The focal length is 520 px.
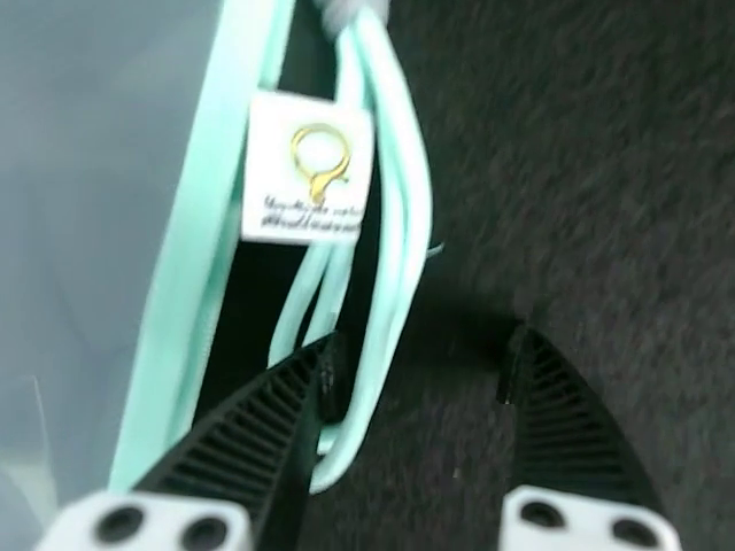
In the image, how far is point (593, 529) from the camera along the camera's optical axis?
2.88 inches

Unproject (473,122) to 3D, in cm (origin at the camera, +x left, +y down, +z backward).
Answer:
(-2.8, -3.8, -13.3)

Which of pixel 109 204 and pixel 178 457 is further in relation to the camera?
pixel 109 204

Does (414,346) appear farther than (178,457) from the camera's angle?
Yes

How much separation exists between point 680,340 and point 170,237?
13.5cm

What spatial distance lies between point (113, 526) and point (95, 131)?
0.111 meters

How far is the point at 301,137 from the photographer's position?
12.3 centimetres

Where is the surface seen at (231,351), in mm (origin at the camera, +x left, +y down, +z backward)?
(40, 24, -154)

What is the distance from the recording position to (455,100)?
5.24 inches

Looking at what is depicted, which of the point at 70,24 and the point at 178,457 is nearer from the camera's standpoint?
the point at 178,457

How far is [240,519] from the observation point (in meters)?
0.076

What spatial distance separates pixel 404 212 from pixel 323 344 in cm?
3.9

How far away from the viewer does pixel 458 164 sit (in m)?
0.136

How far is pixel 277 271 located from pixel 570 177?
8.2 centimetres

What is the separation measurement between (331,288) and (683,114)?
0.318 ft

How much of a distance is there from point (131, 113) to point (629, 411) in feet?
0.521

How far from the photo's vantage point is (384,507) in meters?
0.158

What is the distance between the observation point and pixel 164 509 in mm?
77

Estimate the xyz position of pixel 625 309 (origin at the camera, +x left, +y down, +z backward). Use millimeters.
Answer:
(-68, 10, -136)

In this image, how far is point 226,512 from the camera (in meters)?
0.077

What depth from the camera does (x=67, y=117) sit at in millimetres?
147
